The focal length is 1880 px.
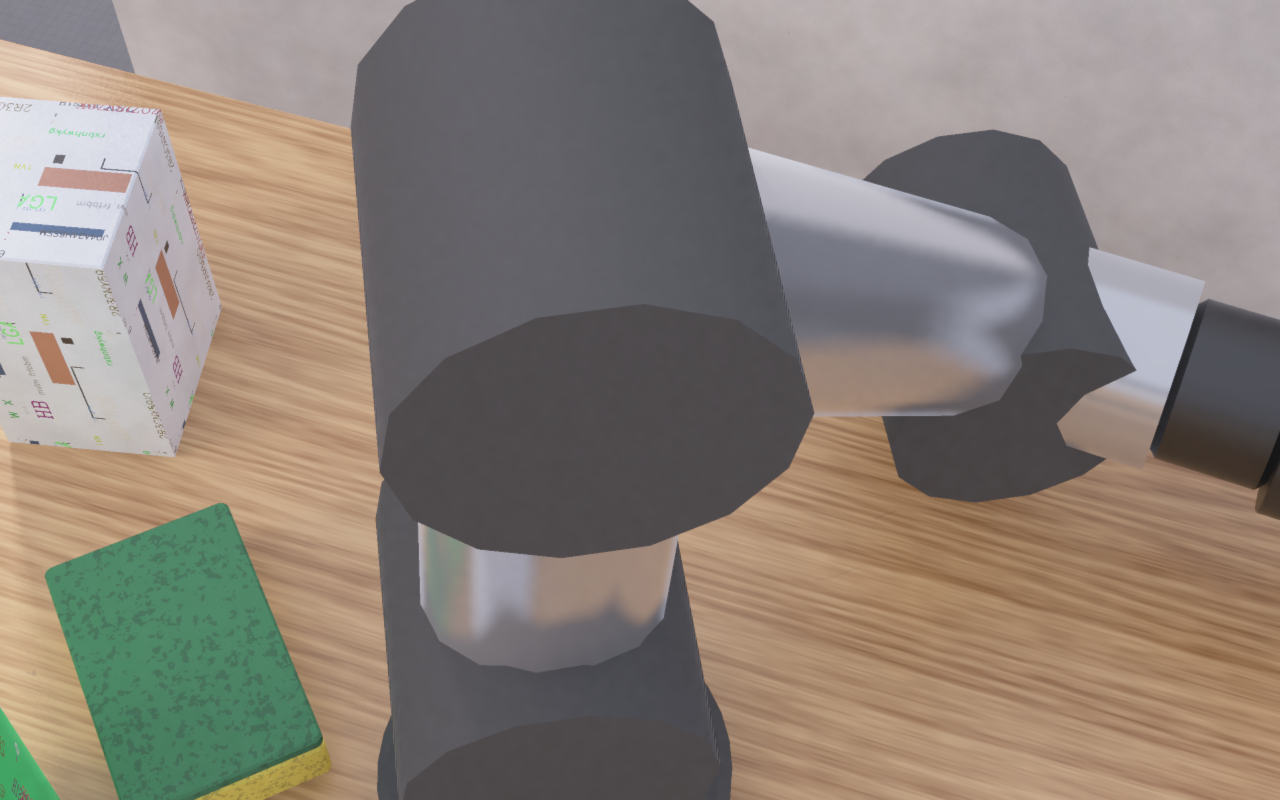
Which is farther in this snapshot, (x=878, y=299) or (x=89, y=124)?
(x=89, y=124)

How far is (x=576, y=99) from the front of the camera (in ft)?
1.293

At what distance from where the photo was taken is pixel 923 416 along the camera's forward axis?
0.643 metres

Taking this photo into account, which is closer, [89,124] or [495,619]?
[495,619]

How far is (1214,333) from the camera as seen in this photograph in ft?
2.114

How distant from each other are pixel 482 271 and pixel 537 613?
0.139 meters

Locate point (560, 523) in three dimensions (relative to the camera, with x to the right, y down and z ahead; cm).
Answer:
(-1.8, 2.8, 42.3)

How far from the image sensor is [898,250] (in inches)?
20.33

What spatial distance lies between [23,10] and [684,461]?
159.1 centimetres

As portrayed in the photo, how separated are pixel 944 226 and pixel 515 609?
18.3cm

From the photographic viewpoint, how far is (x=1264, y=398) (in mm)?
635

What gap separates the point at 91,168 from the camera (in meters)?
0.685

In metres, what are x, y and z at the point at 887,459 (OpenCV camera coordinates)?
(0.099, 0.024, 0.753)

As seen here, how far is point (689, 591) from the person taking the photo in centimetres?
71.9

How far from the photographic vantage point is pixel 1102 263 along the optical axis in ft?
2.166

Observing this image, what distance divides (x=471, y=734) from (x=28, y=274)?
0.270m

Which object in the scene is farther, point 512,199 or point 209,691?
point 209,691
